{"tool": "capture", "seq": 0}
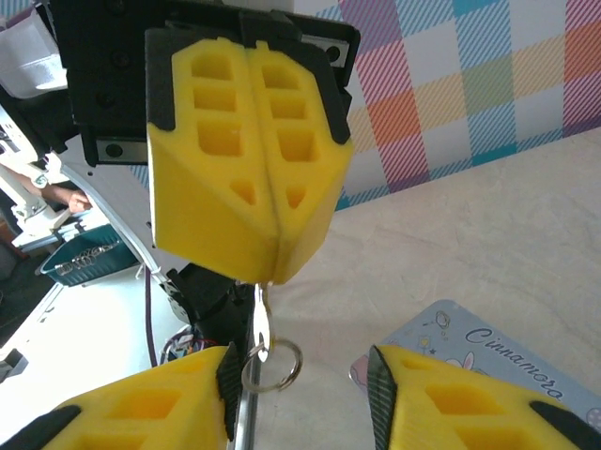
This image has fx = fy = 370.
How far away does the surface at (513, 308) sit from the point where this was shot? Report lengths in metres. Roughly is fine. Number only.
0.42
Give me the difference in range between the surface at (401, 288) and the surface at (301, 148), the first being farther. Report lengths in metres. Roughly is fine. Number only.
0.41
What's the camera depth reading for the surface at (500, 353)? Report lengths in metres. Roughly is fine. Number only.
0.31
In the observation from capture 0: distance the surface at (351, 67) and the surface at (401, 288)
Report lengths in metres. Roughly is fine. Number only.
0.41
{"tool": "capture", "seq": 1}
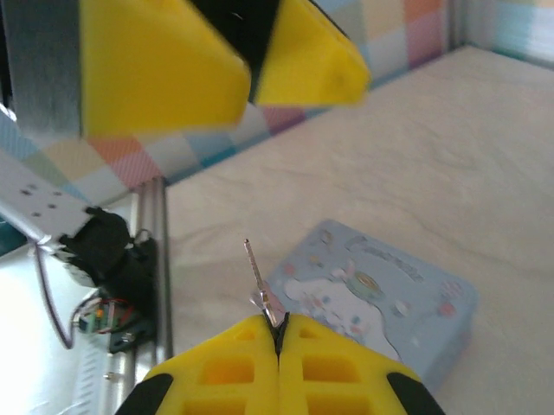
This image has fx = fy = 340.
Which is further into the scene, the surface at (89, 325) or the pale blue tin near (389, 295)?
surface at (89, 325)
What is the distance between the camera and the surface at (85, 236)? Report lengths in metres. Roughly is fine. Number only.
0.42
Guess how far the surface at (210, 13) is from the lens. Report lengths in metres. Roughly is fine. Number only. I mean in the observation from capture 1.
0.16
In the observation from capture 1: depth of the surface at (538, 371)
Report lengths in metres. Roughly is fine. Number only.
0.29
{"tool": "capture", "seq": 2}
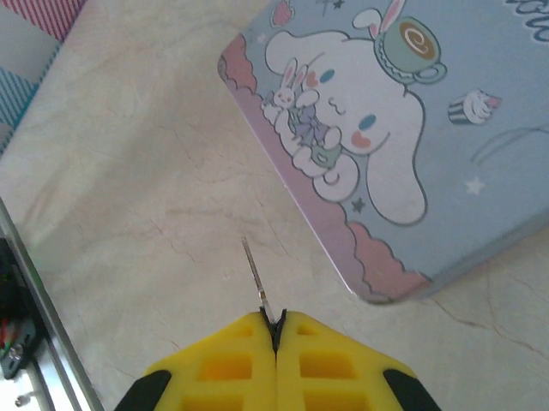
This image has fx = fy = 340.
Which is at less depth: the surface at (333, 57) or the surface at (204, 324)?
surface at (333, 57)
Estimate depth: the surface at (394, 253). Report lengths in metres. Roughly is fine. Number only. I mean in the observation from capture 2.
0.13
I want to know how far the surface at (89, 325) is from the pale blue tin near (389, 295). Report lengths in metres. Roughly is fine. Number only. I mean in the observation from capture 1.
0.44
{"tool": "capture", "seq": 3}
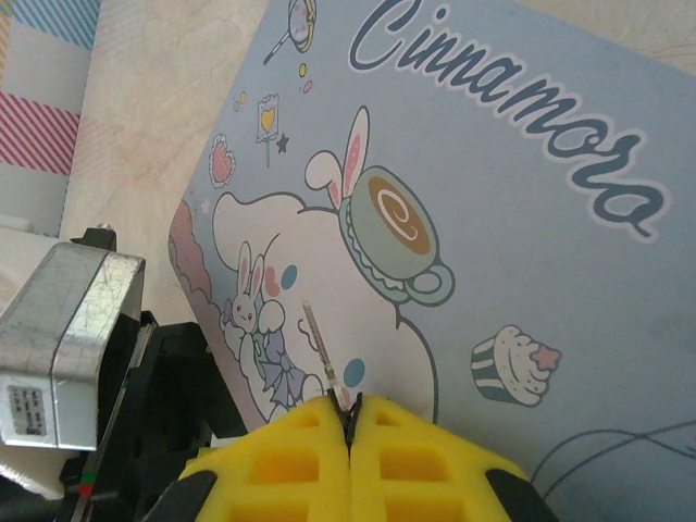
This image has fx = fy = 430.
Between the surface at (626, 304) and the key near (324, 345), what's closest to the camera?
surface at (626, 304)
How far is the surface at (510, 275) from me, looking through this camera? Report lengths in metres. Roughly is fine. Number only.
0.08
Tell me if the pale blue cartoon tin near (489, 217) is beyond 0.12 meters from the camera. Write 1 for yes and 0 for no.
0
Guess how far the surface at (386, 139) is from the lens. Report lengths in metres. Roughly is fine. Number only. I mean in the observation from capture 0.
0.72
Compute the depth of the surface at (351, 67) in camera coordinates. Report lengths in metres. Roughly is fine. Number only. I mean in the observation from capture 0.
0.15
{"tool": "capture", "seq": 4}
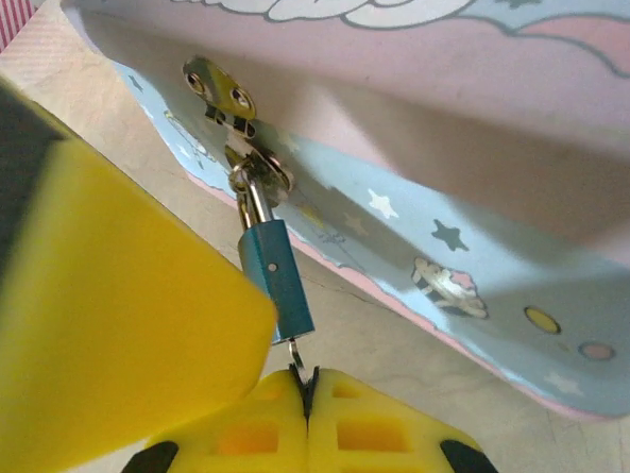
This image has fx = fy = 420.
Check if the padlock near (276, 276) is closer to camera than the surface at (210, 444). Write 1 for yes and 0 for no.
0
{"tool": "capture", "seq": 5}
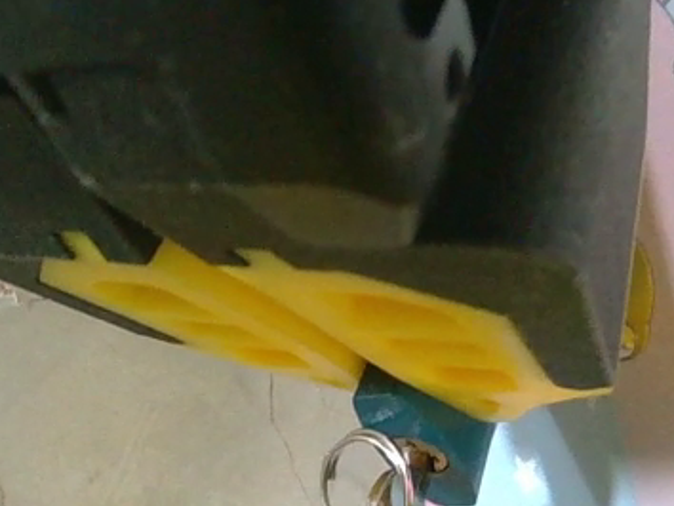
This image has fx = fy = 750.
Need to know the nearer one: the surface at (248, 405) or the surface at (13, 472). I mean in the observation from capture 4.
surface at (13, 472)
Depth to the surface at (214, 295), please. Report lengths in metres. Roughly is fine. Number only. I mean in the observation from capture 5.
0.06
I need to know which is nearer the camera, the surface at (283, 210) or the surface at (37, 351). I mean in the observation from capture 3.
surface at (37, 351)
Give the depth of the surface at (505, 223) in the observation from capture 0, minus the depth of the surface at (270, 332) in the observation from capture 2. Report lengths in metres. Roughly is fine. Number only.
0.46
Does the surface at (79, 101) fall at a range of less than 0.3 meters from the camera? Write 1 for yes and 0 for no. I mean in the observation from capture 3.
0
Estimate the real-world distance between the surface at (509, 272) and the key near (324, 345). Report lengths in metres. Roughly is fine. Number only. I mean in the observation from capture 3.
0.05
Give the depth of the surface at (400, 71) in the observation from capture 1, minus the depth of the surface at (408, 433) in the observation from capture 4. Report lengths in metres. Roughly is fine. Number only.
0.71
